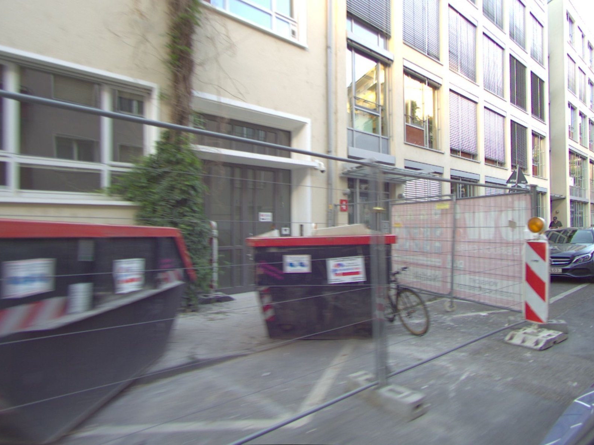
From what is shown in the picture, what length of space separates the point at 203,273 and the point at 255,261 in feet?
7.99

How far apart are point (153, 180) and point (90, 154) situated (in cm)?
493

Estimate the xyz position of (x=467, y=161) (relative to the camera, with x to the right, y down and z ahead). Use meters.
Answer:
(6.75, -2.33, 14.73)

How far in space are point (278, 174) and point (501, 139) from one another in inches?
511

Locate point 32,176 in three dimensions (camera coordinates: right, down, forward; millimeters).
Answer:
(-7063, -1189, 9681)

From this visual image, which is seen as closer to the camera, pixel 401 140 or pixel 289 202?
pixel 289 202

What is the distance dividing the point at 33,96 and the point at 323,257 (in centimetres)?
341

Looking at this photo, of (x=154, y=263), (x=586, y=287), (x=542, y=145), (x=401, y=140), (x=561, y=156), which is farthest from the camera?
(x=561, y=156)

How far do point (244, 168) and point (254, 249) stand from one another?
13.9 ft

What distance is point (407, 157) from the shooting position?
39.2 ft

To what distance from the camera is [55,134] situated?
9.87 m

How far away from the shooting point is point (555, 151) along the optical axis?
25626 mm

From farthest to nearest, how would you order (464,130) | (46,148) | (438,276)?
1. (464,130)
2. (46,148)
3. (438,276)

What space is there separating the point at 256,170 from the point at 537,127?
1884cm

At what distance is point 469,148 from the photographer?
1501 centimetres

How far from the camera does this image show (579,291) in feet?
26.0

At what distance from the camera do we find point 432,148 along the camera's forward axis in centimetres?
1294

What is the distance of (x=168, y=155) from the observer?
6.42 metres

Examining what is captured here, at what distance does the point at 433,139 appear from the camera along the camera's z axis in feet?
45.5

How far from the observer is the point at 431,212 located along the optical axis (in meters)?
7.46

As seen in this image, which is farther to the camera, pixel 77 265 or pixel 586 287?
pixel 586 287

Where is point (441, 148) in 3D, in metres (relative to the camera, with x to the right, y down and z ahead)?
(5.31, -2.61, 13.66)

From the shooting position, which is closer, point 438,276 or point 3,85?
point 3,85
